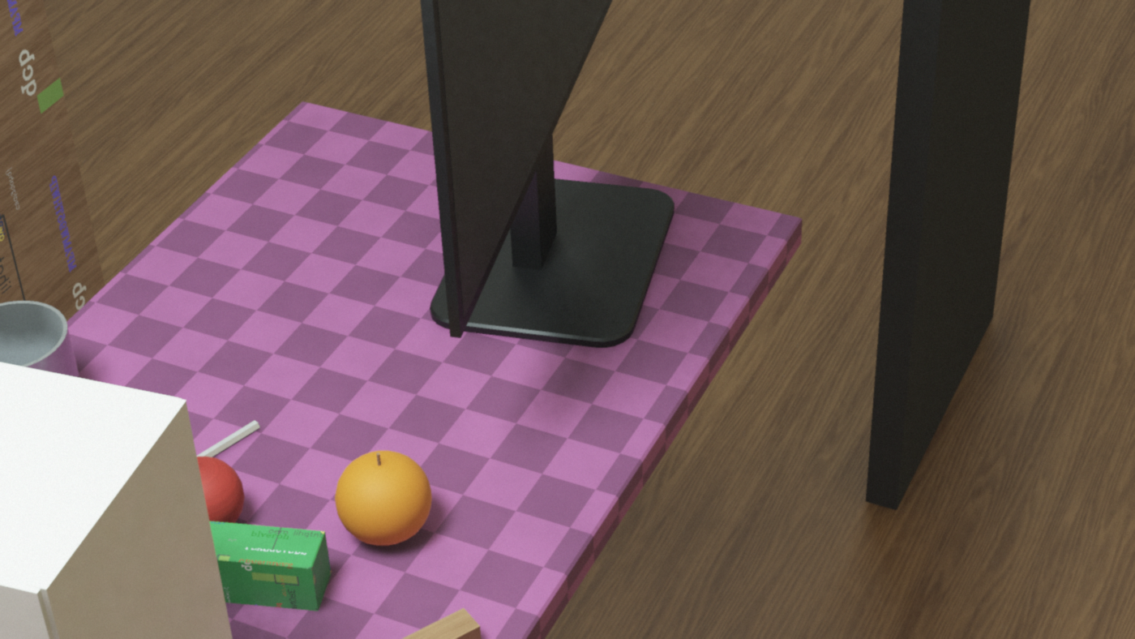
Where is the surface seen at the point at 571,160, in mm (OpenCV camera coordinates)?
(8, -271, 3438)

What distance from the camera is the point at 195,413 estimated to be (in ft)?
5.152

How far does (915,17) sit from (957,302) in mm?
597

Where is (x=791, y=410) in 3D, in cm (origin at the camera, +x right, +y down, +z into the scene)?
(32.2, 13.1, 290.1)

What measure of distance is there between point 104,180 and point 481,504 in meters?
2.123

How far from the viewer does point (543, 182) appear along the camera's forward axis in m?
1.657

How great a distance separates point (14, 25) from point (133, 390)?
940 millimetres

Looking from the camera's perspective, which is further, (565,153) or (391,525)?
(565,153)

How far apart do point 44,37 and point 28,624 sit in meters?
1.120

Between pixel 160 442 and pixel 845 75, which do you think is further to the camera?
pixel 845 75

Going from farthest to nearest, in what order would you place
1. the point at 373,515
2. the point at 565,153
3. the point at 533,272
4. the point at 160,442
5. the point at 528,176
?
the point at 565,153 > the point at 533,272 > the point at 528,176 > the point at 373,515 > the point at 160,442

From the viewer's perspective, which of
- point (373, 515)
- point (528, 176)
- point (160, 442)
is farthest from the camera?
point (528, 176)

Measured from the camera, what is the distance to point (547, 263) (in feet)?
5.560

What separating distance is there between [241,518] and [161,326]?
25.1 cm

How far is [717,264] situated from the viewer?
1.702m

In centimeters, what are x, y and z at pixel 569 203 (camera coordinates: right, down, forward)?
(0.2, -10.1, 176.3)

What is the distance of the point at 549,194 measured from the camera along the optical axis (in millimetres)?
1682

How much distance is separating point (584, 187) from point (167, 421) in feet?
2.349

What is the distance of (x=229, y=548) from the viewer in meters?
1.389

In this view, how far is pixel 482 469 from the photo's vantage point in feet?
4.946

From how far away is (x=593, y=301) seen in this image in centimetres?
165.1

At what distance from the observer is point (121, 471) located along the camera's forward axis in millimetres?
1097

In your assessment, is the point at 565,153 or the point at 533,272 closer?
the point at 533,272
